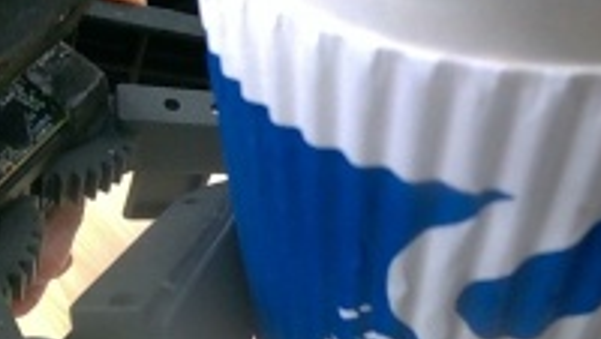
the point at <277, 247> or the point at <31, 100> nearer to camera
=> The point at <277, 247>
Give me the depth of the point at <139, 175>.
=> 15.4 centimetres
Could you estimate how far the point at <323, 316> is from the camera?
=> 6.1 centimetres
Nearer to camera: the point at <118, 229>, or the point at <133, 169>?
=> The point at <133, 169>
